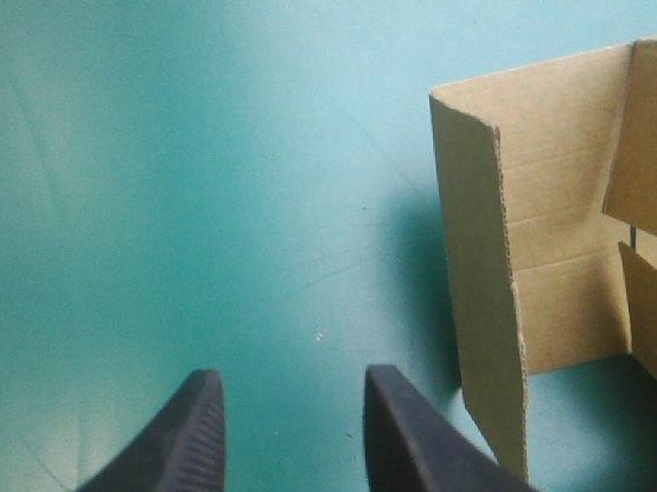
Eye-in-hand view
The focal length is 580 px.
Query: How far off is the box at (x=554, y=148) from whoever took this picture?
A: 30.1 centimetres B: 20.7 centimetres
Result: A
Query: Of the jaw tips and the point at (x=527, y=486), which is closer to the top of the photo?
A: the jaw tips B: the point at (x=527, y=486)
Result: A
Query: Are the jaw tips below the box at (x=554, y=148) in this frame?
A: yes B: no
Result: A
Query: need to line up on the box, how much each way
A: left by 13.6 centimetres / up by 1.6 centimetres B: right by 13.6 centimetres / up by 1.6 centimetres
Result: B
